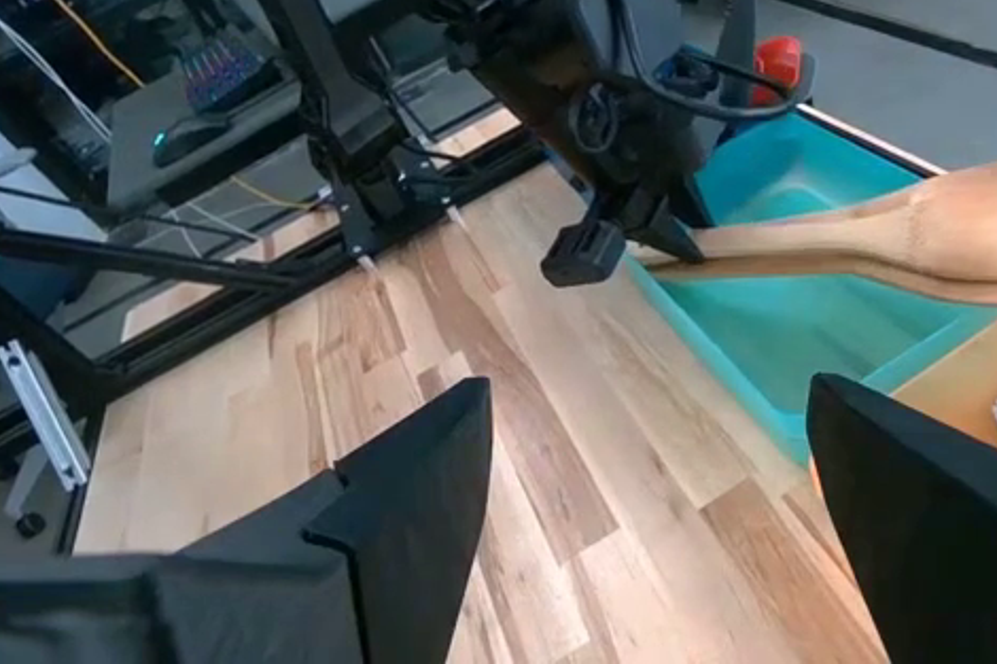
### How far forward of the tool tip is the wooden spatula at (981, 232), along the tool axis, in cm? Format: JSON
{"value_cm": 27.4}

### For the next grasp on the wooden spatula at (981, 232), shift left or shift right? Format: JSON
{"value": "right"}

